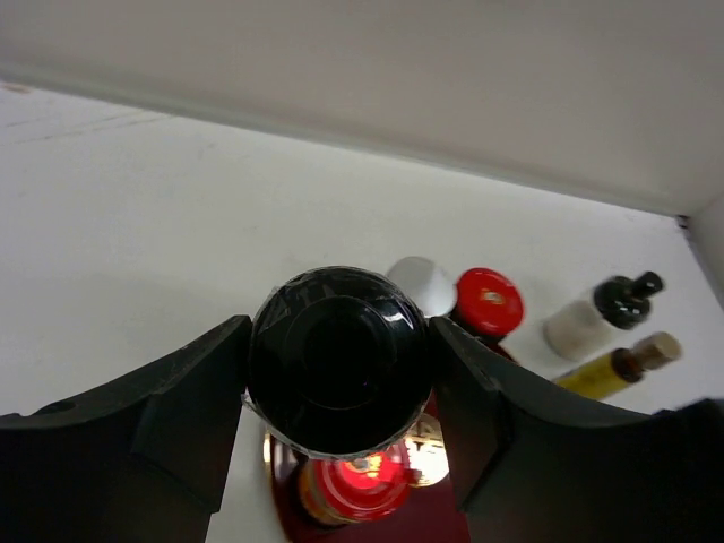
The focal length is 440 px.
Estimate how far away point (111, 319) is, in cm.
42.6
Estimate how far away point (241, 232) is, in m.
0.521
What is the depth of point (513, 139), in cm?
67.2
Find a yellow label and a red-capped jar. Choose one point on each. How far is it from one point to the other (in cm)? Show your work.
Yellow label: pixel (594, 381), depth ≈ 44.6 cm
Red-capped jar: pixel (489, 310), depth ≈ 37.5 cm
Gap in the image plane ≈ 15.2 cm
Depth gap = 44.6 - 37.5 = 7.1 cm
Distance = √(gap in the image plane² + depth gap²) = √(15.2² + 7.1²) = 16.8 cm
